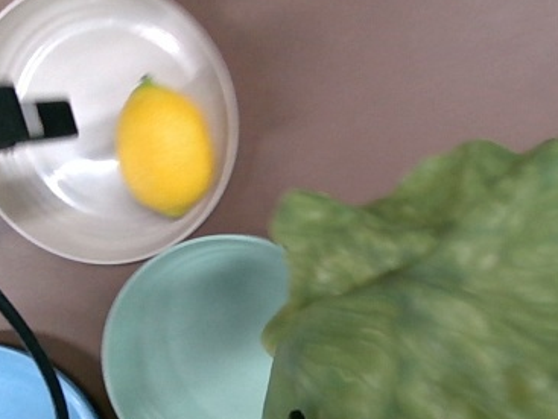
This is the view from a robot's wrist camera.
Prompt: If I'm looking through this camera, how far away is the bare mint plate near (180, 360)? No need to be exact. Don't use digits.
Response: forty-five centimetres

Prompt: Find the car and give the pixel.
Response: no car visible

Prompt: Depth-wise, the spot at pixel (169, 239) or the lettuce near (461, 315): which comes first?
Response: the lettuce near (461, 315)

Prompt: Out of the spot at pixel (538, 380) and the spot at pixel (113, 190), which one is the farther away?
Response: the spot at pixel (113, 190)

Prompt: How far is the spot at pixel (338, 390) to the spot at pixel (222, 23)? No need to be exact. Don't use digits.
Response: thirty-four centimetres

